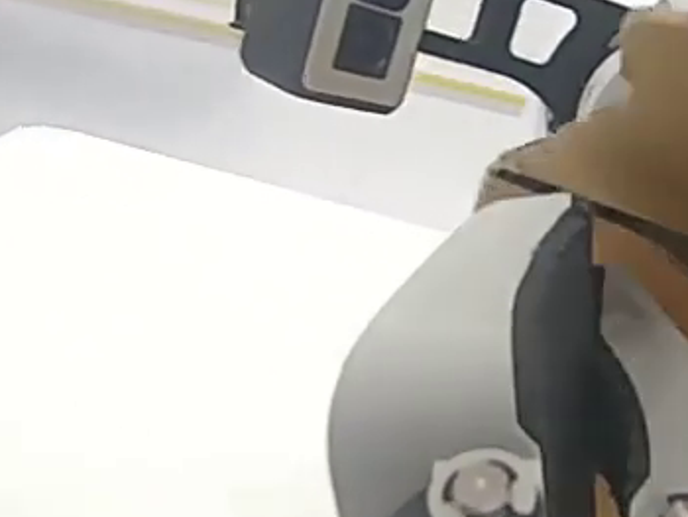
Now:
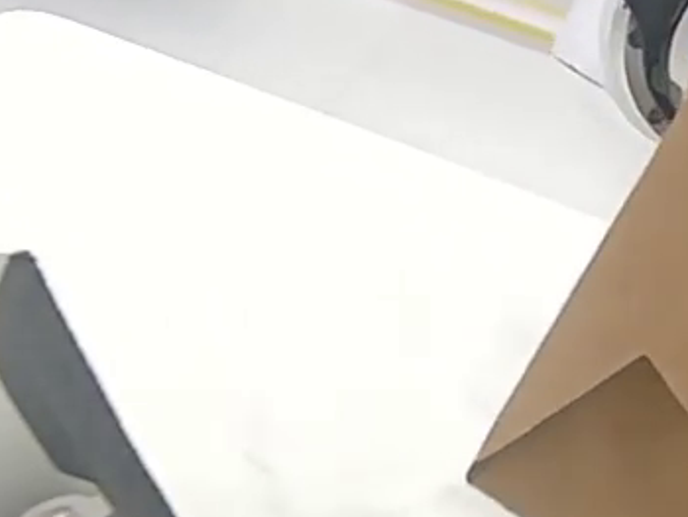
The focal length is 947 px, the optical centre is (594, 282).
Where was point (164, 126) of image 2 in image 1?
[166, 225]
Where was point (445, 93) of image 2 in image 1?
[456, 172]
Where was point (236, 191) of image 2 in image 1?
[237, 280]
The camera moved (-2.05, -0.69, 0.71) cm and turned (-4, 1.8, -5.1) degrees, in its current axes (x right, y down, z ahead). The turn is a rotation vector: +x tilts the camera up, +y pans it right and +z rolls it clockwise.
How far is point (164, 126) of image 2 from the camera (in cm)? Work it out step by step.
Same point in image 1: (166, 225)
Lens distortion: small
Corrected for the turn = (166, 225) rotated by (4, -1.8, 5.1) degrees = (136, 117)
Parallax in x = 136 − 164 = -28 px
Pixels from centre = 136 − 594 = -458 px
Depth = (focal length × move right − pixels from centre × move ahead) ÷ parallax = (947 × (-2.05) − (-458) × 0.71) ÷ (-28) = (-1941.35 − (-325.18)) ÷ (-28) = -1616.17 ÷ (-28) = 57.7 cm
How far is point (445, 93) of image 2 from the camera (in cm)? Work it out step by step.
Same point in image 1: (456, 172)
Lens distortion: small
Corrected for the turn = (456, 172) rotated by (4, -1.8, 5.1) degrees = (437, 90)
Parallax in x = 437 − 445 = -8 px, too small to triangulate
Depth ≈ 243.4 cm
